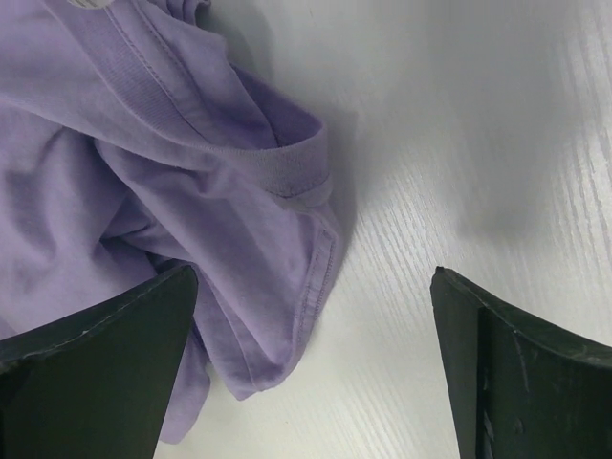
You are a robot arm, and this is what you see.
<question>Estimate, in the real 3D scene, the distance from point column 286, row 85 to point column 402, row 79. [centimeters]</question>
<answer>4.8cm</answer>
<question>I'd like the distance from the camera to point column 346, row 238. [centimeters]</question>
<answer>18.5cm</answer>
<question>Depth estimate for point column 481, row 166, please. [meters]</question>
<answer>0.147m</answer>
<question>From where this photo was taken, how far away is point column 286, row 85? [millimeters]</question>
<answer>169mm</answer>
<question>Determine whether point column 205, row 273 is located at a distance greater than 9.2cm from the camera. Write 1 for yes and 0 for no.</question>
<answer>1</answer>
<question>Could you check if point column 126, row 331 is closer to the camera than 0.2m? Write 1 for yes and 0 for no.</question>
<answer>1</answer>
